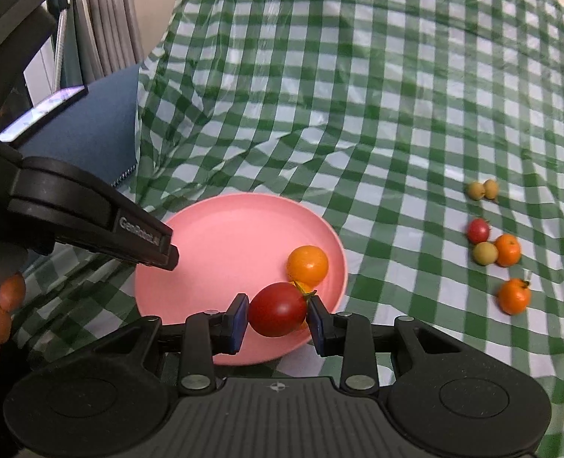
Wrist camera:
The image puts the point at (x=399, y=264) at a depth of 269 millimetres.
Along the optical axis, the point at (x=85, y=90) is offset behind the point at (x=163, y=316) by 68 millimetres.
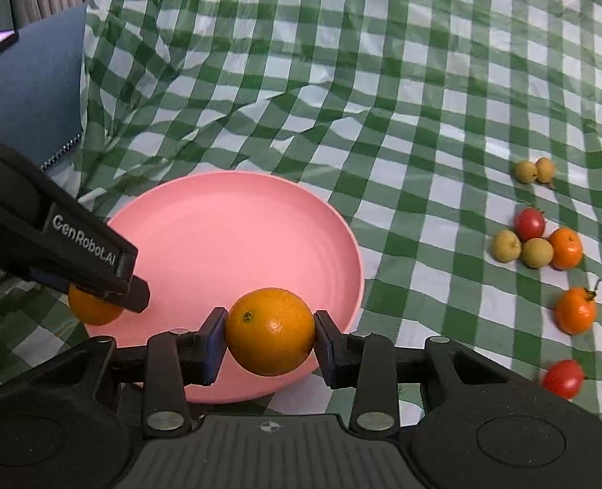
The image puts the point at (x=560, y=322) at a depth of 228 millimetres.
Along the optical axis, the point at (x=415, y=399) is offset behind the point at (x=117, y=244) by 84 millimetres.
